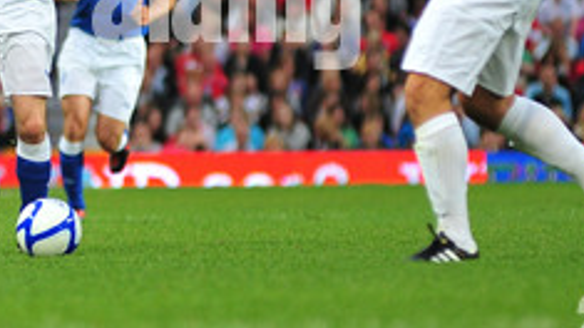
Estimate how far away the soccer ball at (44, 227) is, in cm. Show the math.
Edge pixels: (15, 227), (82, 227)
Real size ≈ 34.5 cm
Size in pixels = 82 − 15 = 67 px
Focal length ≈ 3740 px
Depth = focal length × real size / size in pixels = 3740 × 34.5 / 67 = 1925.8 cm
